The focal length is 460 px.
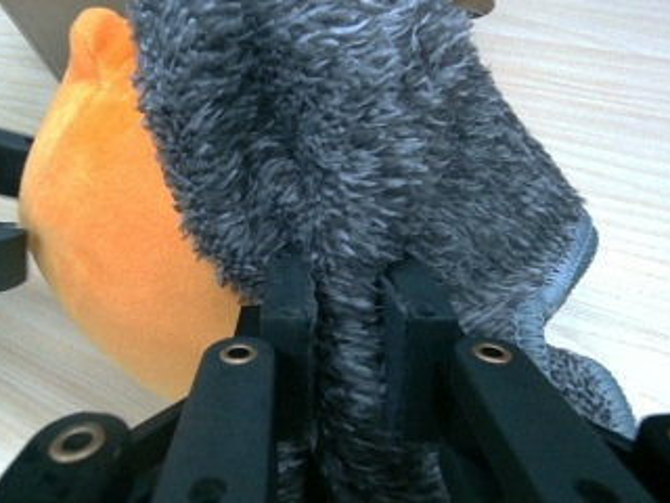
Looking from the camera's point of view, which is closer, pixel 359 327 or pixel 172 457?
pixel 172 457

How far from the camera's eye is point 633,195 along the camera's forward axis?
243mm

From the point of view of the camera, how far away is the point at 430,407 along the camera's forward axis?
0.078 m

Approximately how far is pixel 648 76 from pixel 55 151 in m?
0.337

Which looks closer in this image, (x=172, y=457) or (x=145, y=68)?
(x=172, y=457)

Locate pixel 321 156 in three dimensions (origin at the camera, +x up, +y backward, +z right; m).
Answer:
(0.018, -0.086, -0.003)

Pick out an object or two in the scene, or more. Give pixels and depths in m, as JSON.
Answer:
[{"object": "cloth", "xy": [359, 135], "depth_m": 0.085}, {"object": "plush", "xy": [107, 242], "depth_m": 0.106}]

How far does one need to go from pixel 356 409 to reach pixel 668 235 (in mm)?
214

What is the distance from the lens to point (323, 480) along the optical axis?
8.6 cm

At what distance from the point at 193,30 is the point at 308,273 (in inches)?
1.94

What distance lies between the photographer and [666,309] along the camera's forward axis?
0.206 m

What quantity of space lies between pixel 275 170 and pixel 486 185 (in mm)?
45

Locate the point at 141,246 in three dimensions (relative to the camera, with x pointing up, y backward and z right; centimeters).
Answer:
(0.1, -10.1, -4.4)

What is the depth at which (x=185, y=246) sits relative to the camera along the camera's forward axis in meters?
0.095

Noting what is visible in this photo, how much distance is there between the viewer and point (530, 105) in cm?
28.8

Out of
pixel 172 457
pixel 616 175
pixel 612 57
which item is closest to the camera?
pixel 172 457

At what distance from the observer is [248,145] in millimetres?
91

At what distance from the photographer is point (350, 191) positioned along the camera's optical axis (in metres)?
0.086
